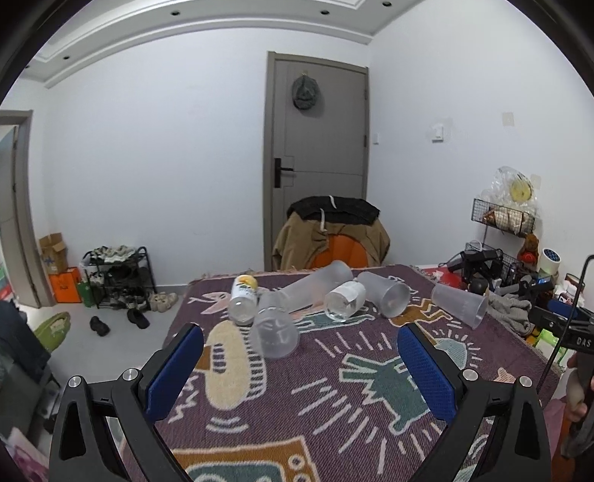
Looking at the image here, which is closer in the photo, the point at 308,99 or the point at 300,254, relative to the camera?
the point at 300,254

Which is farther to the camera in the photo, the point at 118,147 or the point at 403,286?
the point at 118,147

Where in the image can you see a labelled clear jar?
[344,300]

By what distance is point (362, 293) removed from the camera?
504 mm

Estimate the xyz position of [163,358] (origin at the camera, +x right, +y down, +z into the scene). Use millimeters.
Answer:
(-53, 45, 72)

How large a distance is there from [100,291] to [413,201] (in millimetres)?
2631

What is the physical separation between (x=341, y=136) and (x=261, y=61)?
3.068 feet

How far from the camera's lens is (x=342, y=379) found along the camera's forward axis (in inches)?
12.88

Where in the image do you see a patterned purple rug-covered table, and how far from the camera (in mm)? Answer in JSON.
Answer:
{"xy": [335, 402], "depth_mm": 282}

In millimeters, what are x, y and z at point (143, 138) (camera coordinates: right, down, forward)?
(-1216, -840, 1424)

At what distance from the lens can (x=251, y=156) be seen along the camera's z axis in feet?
5.532

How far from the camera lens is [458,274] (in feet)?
2.337

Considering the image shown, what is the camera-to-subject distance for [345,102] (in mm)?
1688

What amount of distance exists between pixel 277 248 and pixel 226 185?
0.790m

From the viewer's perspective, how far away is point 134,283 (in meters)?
1.513

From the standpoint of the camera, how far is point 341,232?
4.127ft

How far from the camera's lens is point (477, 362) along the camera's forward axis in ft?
1.017

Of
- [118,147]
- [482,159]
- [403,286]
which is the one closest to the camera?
[403,286]

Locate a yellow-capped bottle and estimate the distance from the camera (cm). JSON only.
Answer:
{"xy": [242, 298], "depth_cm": 46.1}

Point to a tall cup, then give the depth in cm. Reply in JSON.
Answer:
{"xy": [316, 285], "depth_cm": 53.9}

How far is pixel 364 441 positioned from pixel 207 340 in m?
0.336
